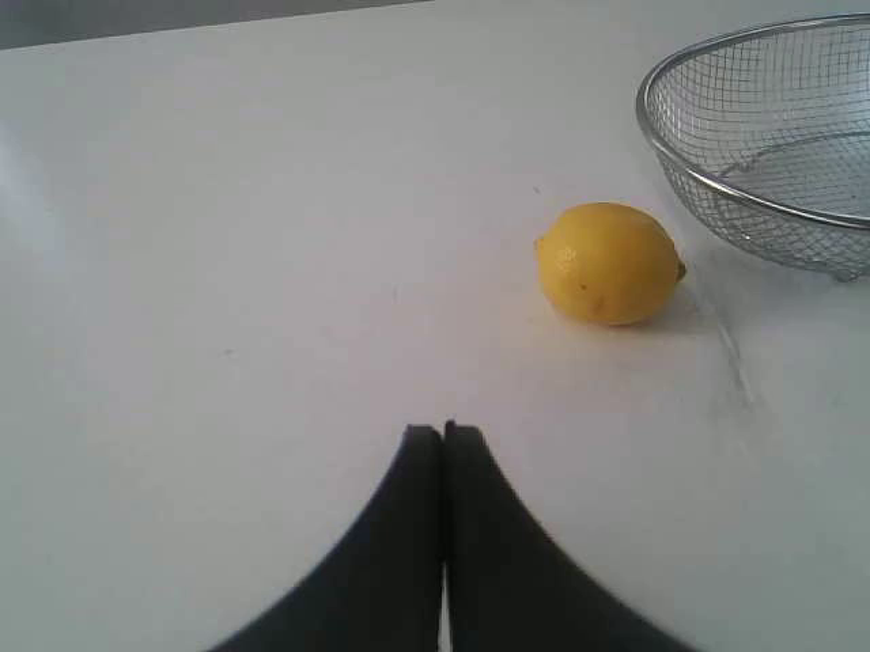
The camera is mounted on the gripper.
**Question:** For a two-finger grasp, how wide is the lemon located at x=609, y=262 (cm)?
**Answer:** 6.3 cm.

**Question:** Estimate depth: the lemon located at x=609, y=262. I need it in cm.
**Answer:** 27.8 cm.

